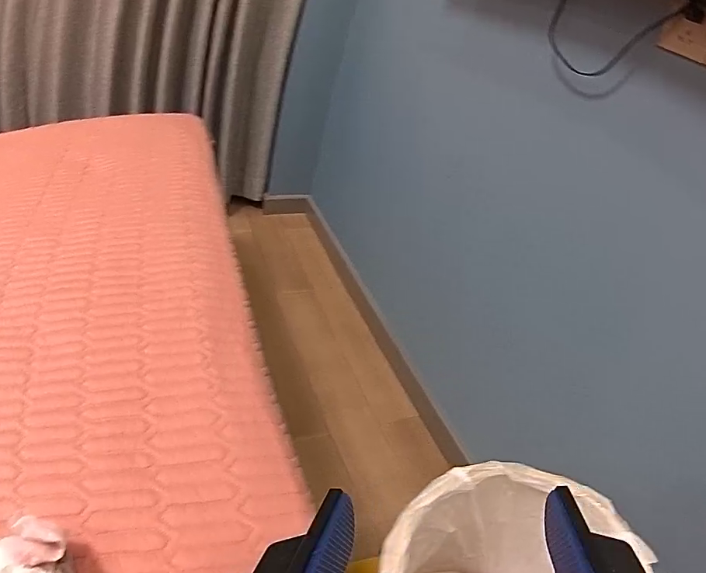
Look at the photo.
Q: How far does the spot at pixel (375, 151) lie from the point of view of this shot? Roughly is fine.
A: 1.3 meters
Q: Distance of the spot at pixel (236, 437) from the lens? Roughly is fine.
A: 0.4 meters
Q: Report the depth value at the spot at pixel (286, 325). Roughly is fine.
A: 1.3 meters
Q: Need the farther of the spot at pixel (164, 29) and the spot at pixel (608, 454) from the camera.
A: the spot at pixel (164, 29)
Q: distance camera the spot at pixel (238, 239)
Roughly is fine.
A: 1.6 meters
